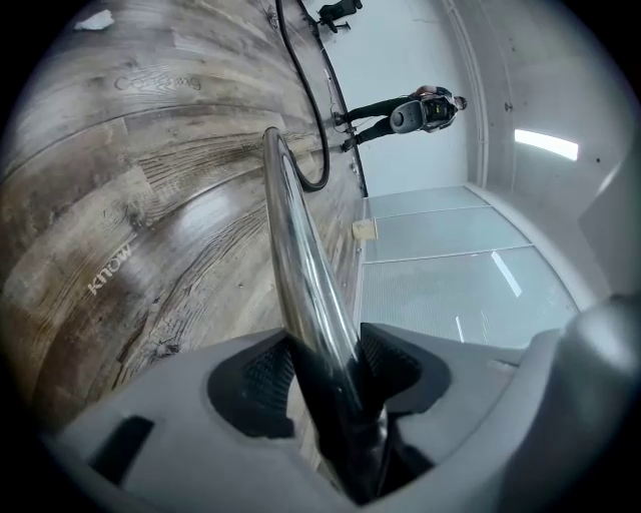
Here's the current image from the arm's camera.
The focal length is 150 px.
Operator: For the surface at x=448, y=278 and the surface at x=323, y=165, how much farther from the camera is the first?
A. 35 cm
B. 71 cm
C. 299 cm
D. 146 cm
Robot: A
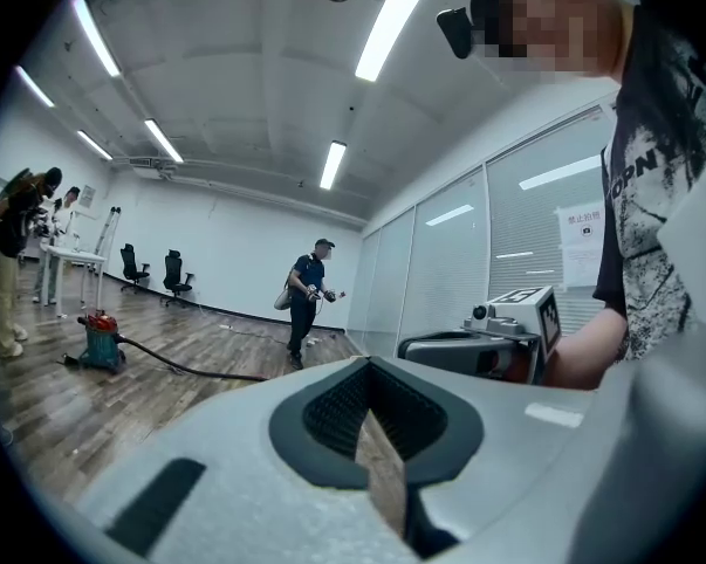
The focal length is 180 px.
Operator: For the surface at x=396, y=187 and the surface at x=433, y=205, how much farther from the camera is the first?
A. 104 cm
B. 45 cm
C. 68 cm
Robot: A
